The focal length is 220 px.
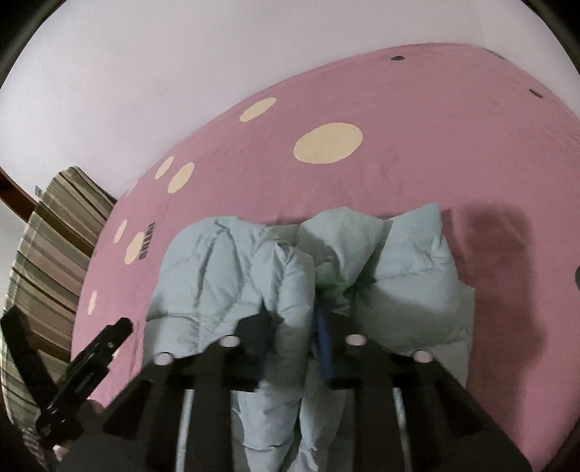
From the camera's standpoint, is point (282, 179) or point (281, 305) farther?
point (282, 179)

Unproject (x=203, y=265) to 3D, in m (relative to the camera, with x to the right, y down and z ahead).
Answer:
(-0.062, 0.018, 0.151)

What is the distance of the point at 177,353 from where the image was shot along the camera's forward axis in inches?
4.89

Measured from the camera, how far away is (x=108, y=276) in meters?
0.518

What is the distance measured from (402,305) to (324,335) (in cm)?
7.2

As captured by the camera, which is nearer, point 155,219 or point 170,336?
point 170,336

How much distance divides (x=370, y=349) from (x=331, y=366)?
0.055 ft

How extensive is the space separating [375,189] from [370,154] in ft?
0.200

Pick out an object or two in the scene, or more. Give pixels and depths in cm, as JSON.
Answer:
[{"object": "sheet", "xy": [398, 108], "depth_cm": 27.3}, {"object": "jacket", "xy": [225, 283], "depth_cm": 13.7}]

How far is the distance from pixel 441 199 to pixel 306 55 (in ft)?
1.887

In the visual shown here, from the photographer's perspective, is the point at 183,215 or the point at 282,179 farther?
the point at 183,215

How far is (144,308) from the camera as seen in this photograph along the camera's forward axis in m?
0.335

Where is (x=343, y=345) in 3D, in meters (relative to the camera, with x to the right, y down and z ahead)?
(0.020, 0.040, 0.075)

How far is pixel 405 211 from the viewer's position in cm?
19.9

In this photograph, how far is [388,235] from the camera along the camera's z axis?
0.141m

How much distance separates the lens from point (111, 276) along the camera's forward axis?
503 mm

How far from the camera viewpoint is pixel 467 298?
11.2cm

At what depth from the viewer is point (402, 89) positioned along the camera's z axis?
0.959 feet
